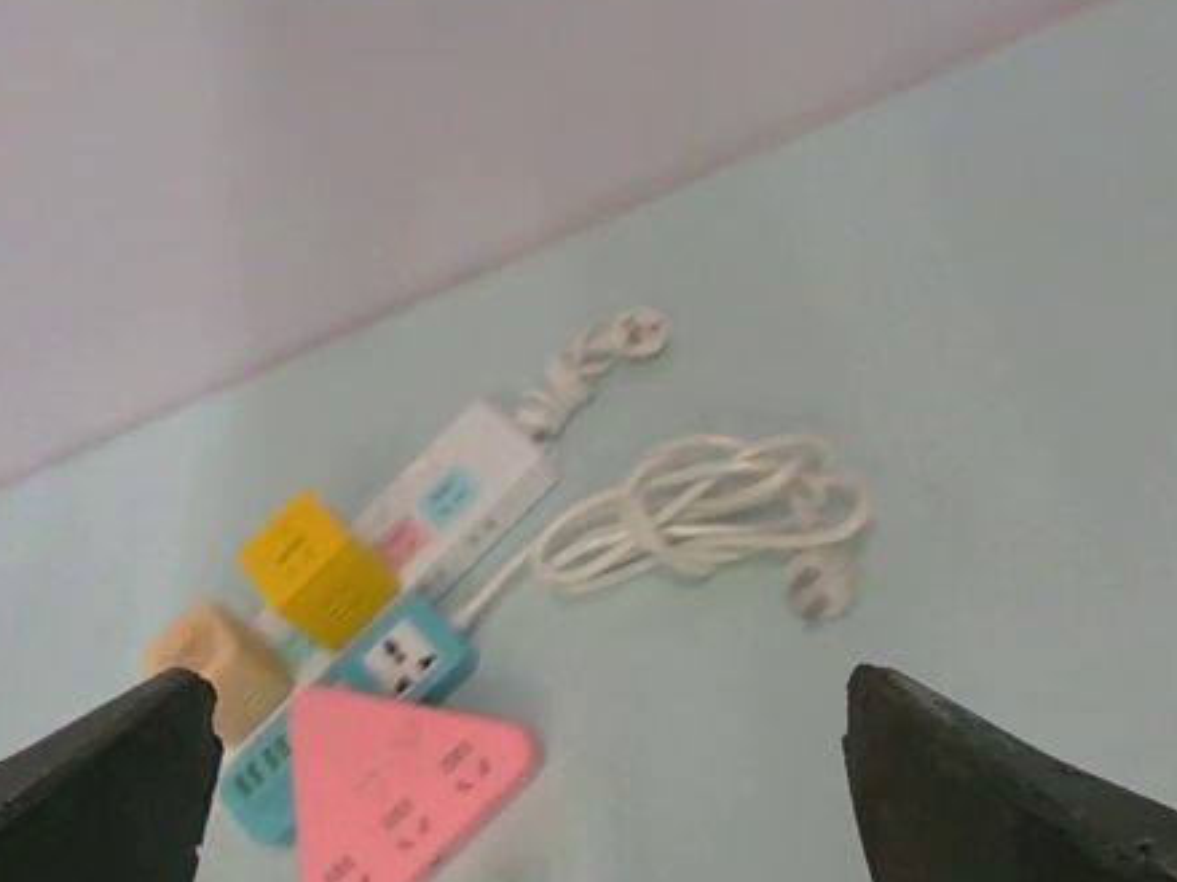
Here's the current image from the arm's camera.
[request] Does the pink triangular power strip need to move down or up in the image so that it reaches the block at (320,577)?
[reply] Up
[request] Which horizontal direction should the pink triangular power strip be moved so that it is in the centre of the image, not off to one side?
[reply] Right
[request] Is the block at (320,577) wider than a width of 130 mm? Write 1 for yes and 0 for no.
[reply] 0
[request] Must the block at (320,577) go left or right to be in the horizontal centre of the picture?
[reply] Right
